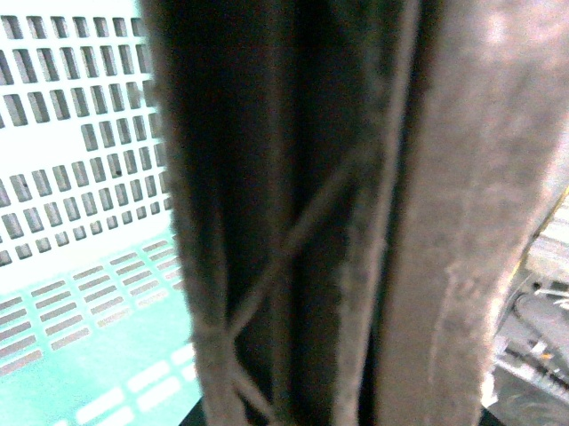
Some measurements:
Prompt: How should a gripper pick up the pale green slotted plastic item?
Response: Grip it gently by a solid edge or rim, so the thin slats aren't bent or cracked.

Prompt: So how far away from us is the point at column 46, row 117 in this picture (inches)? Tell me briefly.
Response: Approximately 9.1 inches.

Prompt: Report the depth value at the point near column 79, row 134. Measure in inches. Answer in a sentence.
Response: I'd estimate 9.7 inches.

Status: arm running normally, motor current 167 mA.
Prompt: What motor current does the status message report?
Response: 167 mA

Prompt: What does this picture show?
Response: A large, blurry dark grey-brown object fills the middle of the view, with white and pale green slotted plastic behind it on the left and a cluttered, blurry area on the right.

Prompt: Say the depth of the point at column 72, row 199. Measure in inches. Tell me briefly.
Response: Estimated at 10.3 inches.

